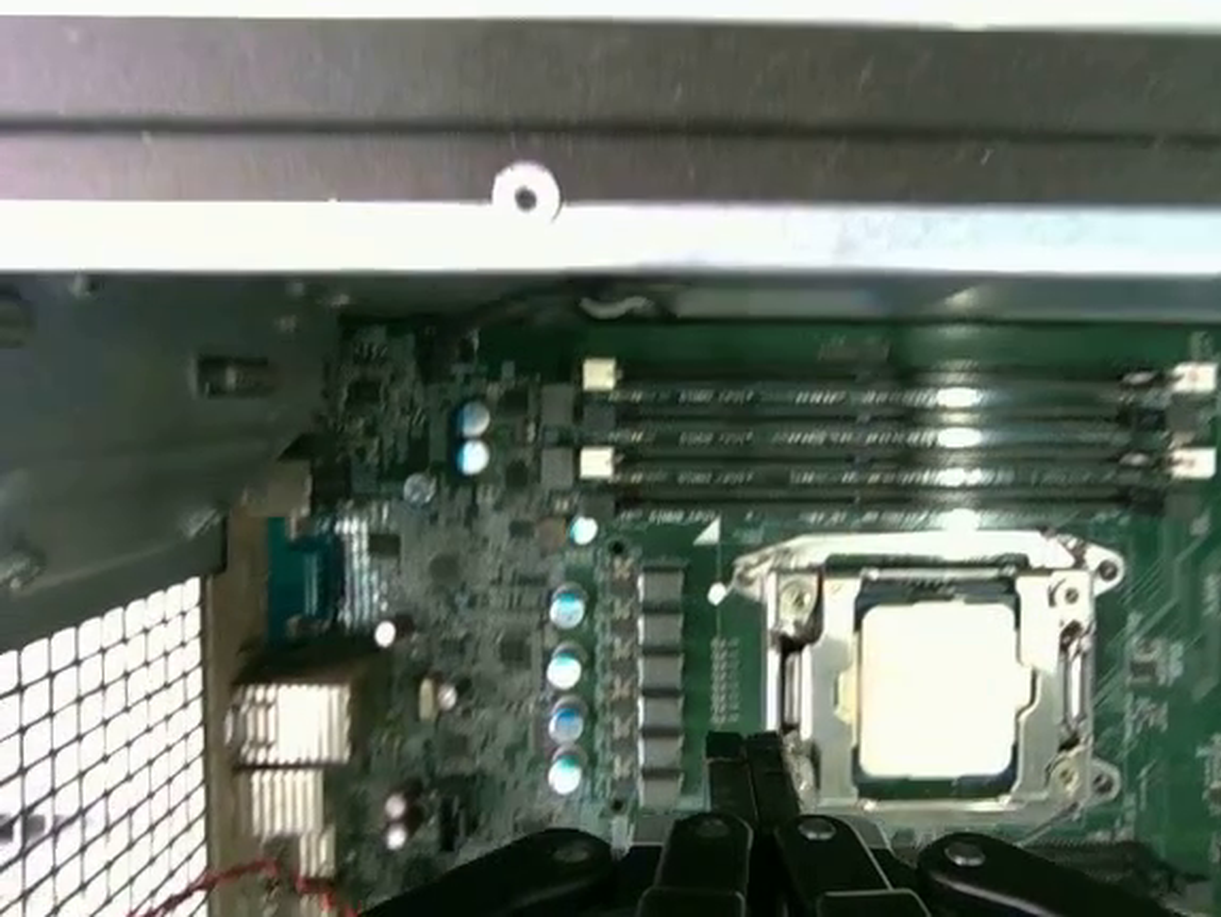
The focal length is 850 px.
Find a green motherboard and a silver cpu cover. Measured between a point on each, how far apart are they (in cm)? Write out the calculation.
Green motherboard: at (545, 496), depth ≈ 21.1 cm
Silver cpu cover: at (928, 662), depth ≈ 20.7 cm
Gap across the image ≈ 10.3 cm
Depth gap = 21.1 - 20.7 = 0.4 cm
Straight-line distance = √(gap across the image² + depth gap²) = √(10.3² + 0.4²) = 10.3 cm
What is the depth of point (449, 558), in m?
0.211
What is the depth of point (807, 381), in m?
0.212
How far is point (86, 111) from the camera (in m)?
0.060
